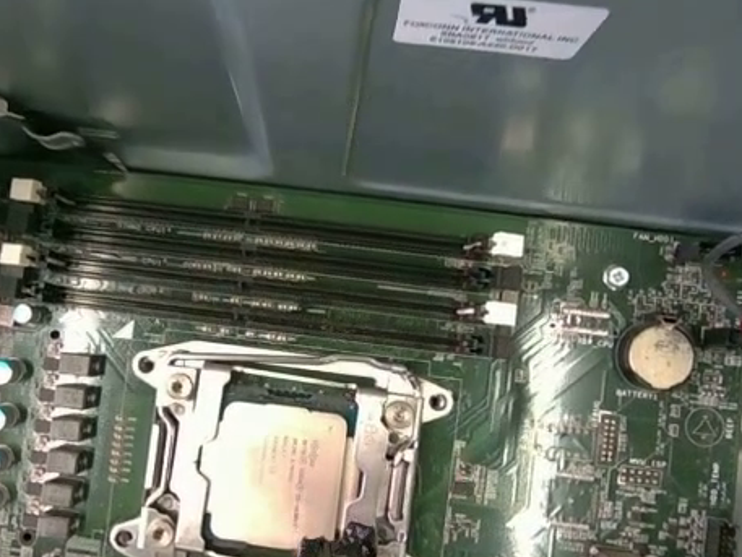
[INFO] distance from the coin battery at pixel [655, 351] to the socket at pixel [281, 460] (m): 0.122
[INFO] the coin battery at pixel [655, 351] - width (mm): 24
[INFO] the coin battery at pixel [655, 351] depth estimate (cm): 20.1
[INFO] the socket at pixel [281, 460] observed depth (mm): 201
